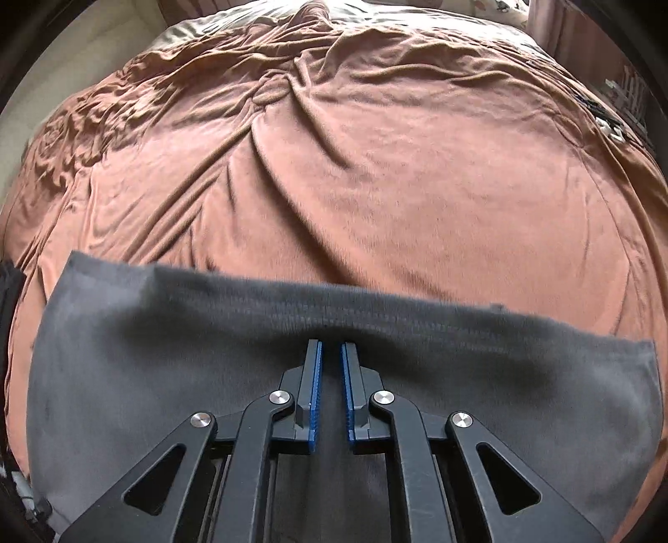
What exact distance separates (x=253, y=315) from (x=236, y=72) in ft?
1.159

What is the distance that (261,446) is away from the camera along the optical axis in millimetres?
61

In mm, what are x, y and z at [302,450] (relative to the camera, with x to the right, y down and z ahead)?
(-10, 55, 71)

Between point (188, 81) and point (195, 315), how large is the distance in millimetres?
393

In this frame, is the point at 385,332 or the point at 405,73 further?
the point at 405,73

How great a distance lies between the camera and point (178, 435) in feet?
0.197

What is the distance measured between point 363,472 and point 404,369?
52 mm

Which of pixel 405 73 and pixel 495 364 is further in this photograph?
pixel 405 73

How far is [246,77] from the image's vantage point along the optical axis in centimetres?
27.1

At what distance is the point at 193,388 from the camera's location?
0.386 feet

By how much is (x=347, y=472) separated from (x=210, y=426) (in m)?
0.067

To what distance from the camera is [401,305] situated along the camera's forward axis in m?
0.113

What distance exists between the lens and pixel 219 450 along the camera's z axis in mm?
64

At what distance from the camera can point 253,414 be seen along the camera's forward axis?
2.87 inches

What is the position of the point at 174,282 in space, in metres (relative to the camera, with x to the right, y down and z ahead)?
(-0.091, 0.002, 0.132)

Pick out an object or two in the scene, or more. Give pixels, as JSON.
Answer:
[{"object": "brown fleece blanket", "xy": [355, 166]}, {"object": "dark grey garment", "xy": [166, 355]}, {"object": "cream wall", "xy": [104, 37]}]

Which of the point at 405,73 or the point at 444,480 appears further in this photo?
the point at 405,73

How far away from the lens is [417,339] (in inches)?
4.35
